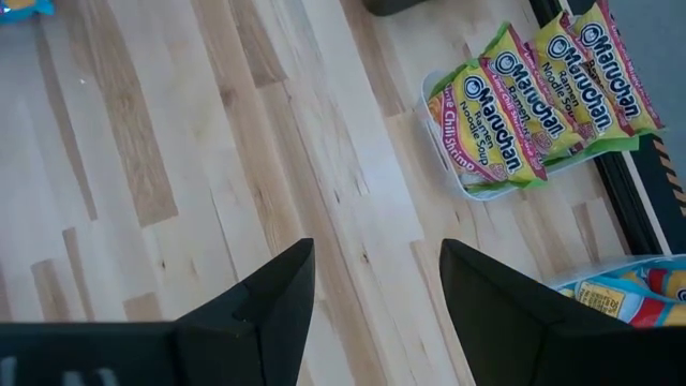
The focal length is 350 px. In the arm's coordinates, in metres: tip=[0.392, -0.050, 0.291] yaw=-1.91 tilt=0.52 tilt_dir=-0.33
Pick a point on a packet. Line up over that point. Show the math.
Packet: pixel (494, 157)
Where the gripper would land: (358, 251)
Gap right in the image ≈ 0.123 m
Gap up in the image ≈ 0.087 m
Image right, in the arm's axes = (cos(yaw), sin(yaw)) = (cos(-1.91), sin(-1.91)) = (-0.333, -0.943)
Image up, in the arm's axes = (-sin(yaw), cos(yaw)) = (0.943, -0.333)
Move = gap right · image right + gap up · image up = 0.123 · (-0.333, -0.943) + 0.087 · (0.943, -0.333) = (0.041, -0.145) m
Target = tip + move = (0.392, -0.050) + (0.041, -0.145) = (0.433, -0.195) m
Length of the move = √(0.041² + (-0.145)²) = 0.151 m
Lined up before the move (within 0.02 m)? 0.151 ≥ 0.02, so no
